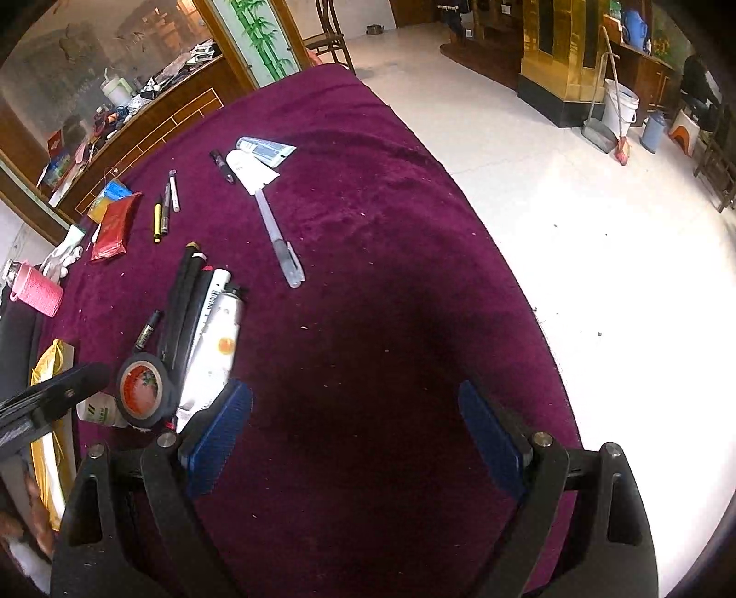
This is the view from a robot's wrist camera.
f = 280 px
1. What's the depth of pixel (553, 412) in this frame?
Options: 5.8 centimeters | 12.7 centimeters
12.7 centimeters
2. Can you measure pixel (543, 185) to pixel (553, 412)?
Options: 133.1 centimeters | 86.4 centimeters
133.1 centimeters
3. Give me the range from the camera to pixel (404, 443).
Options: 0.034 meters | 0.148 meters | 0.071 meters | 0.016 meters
0.148 meters
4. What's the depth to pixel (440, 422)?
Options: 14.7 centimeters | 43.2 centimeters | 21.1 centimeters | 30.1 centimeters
14.7 centimeters
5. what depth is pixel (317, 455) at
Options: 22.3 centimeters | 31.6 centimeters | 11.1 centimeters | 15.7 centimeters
15.7 centimeters
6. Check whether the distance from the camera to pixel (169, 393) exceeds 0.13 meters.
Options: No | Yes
Yes
